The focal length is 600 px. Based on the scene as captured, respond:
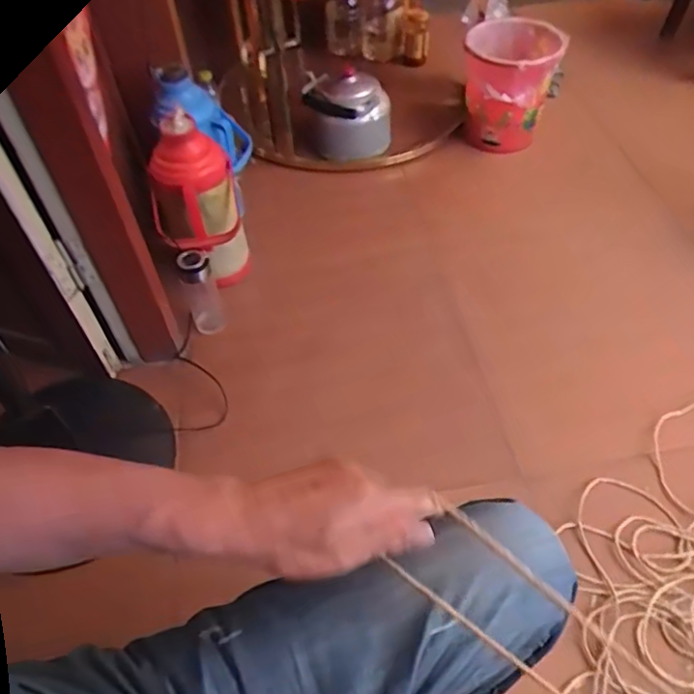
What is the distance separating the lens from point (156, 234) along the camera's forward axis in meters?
1.094

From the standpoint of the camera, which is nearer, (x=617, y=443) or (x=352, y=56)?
(x=617, y=443)

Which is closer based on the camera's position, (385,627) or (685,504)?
(385,627)

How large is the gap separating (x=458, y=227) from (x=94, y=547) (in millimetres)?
1194

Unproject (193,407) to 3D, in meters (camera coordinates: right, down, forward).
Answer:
(-0.292, 0.115, 1.139)

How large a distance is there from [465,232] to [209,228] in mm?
614

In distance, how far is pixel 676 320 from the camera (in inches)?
47.11

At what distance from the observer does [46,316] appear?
3.434ft

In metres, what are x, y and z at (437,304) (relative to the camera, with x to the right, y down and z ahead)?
(0.210, -0.097, 1.384)

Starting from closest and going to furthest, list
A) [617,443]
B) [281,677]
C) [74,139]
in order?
[281,677] → [74,139] → [617,443]

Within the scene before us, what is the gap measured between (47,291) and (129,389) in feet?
0.822

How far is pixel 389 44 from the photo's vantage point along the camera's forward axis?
1.840 meters

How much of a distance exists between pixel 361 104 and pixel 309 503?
124.1cm

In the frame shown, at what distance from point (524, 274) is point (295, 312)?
20.94 inches

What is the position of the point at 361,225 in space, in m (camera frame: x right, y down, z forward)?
(0.033, -0.284, 1.396)

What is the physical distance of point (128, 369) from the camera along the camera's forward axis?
3.813 ft

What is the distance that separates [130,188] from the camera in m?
1.227

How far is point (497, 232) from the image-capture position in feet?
4.730

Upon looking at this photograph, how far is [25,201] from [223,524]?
68.5 cm

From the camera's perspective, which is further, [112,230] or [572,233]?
[572,233]

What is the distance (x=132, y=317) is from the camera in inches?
46.03

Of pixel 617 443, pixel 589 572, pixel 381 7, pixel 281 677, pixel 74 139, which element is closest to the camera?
pixel 281 677

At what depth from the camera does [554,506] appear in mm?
1007
